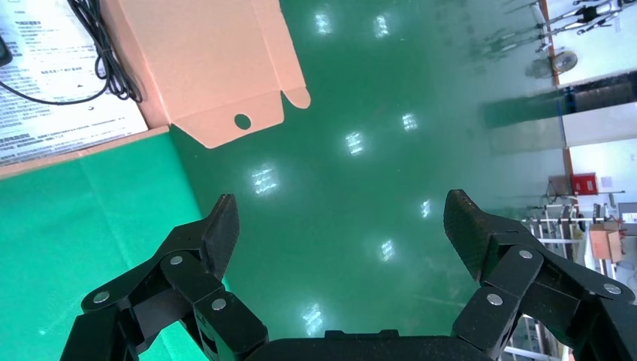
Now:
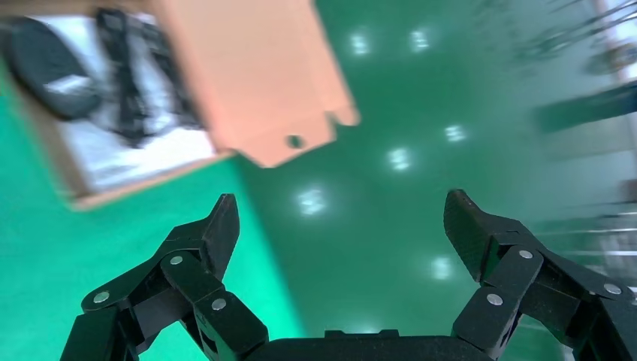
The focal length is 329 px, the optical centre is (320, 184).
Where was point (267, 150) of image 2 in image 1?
[209, 128]
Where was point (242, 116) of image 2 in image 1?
[180, 88]
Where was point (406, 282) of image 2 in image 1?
[351, 269]
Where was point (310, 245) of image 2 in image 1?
[253, 231]
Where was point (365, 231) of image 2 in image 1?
[312, 217]
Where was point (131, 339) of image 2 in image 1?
on the gripper
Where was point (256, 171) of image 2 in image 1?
[195, 150]
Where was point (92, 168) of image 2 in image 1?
out of view
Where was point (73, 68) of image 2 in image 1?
out of view
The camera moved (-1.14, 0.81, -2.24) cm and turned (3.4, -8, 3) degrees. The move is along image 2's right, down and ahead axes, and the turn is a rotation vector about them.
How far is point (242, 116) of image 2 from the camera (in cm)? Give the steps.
In image 1: (180, 88)
Lens distortion: small
With the camera's turn undone = (180, 88) rotated by (-3.4, 8, -3) degrees = (229, 119)
Parallax in x = 229 - 242 = -13 px
Pixels from centre = 229 - 320 = -91 px
Depth = (focal length * move right - pixels from centre * move ahead) / parallax = (329 * (-1.14) - (-91) * (-2.24)) / (-13) = (-375.06 - 203.84) / (-13) = -578.9 / (-13) = 44.5 cm
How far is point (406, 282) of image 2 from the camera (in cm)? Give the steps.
In image 1: (351, 269)
Lens distortion: small
With the camera's turn undone = (351, 269) rotated by (-3.4, 8, -3) degrees = (404, 290)
Parallax in y = 290 - 282 = 8 px, too small to triangulate
Depth by eye ≈ 68.3 cm
